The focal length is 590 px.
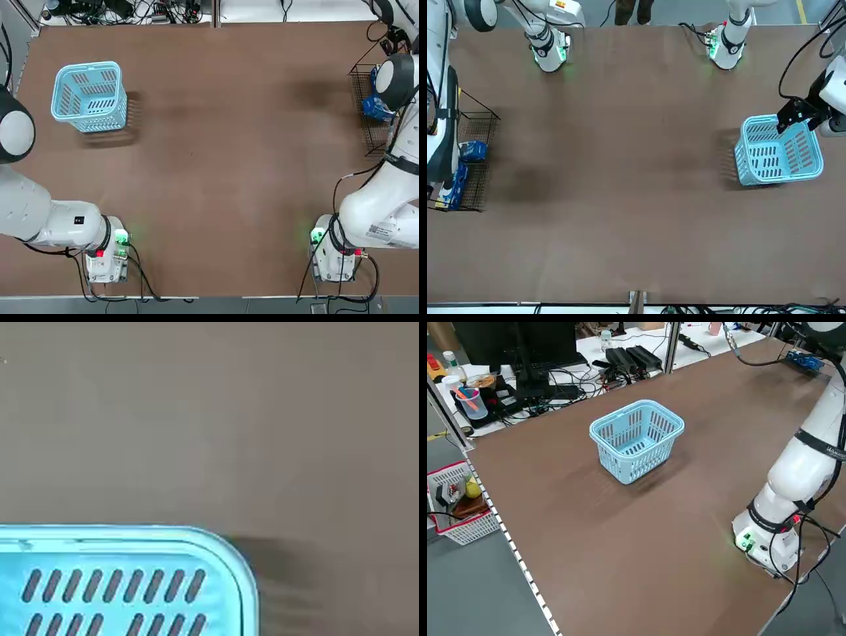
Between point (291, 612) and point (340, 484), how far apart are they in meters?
0.14

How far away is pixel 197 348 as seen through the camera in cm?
63.0

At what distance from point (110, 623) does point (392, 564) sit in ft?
1.00

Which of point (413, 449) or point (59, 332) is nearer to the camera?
point (413, 449)

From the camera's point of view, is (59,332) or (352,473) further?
(59,332)

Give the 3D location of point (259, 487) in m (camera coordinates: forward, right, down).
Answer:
(0.617, 0.053, 0.009)

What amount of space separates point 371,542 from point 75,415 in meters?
0.33

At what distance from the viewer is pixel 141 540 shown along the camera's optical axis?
0.45 m

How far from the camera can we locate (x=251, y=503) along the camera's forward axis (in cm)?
61.7

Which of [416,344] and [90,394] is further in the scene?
[90,394]

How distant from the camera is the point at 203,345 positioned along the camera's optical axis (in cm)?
63.0

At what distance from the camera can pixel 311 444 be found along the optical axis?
61.1 cm

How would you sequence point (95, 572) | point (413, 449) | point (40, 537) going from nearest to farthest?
point (40, 537) < point (413, 449) < point (95, 572)

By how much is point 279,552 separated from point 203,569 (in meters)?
0.08

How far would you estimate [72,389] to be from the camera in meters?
0.65

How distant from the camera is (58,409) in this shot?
2.126ft

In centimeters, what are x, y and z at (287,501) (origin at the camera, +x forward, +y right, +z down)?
(61.3, 8.1, 2.3)

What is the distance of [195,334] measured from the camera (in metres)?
0.63

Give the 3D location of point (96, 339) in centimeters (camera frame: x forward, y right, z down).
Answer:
(64.5, -11.3, -14.1)

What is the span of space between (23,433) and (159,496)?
15.6 centimetres

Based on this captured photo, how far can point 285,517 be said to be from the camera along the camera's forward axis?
2.009ft

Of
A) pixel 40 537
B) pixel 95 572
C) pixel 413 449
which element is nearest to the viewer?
pixel 40 537

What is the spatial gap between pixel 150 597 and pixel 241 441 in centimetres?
18.9
